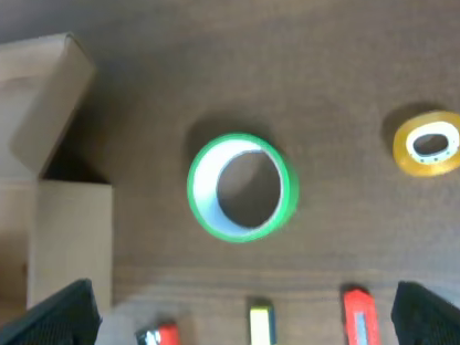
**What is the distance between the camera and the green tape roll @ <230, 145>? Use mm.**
315mm.

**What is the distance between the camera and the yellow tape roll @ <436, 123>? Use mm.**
287mm.

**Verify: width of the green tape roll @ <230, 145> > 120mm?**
No.

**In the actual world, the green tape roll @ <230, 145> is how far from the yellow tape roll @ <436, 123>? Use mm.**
170mm.

